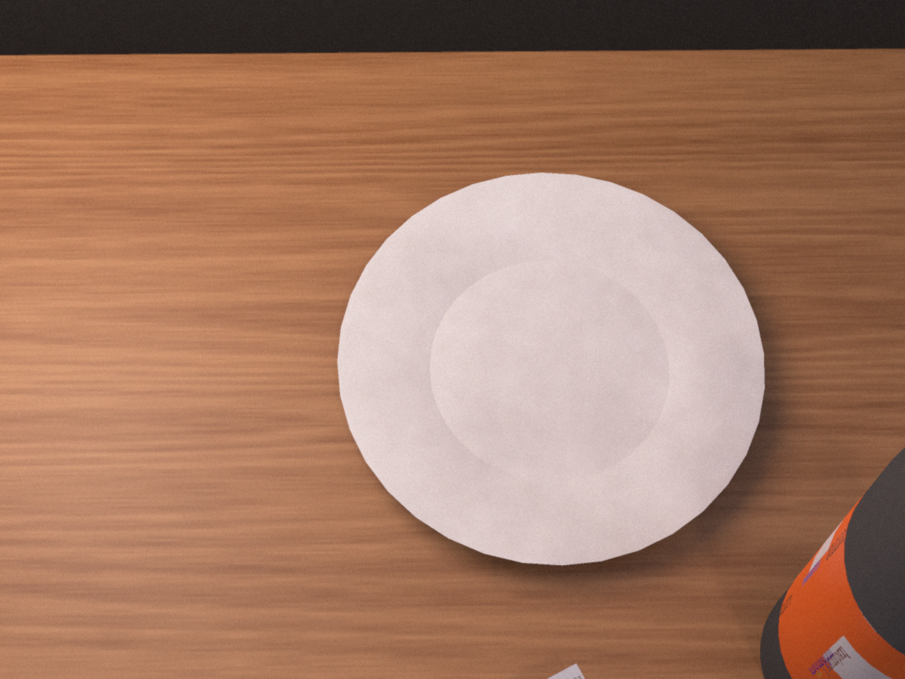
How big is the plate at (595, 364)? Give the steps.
True size ≈ 19.7 cm
Edge pixels: (339, 389), (763, 348)
Apparent size = √((763 − 339)² + (389 − 348)²) = 426 px
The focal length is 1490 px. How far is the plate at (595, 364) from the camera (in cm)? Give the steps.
Depth = focal length × true size / apparent size = 1490 × 19.7 / 426 = 68.9 cm
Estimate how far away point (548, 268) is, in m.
0.724
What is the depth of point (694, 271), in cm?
71.3
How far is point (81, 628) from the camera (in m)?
0.654
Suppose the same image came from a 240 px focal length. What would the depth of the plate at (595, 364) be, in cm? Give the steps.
Depth = focal length × true size / apparent size = 240 × 19.7 / 426 = 11.1 cm
